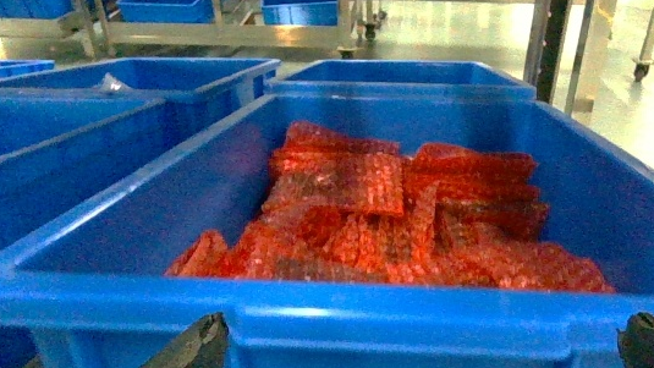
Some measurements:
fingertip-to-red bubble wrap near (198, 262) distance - 265 mm
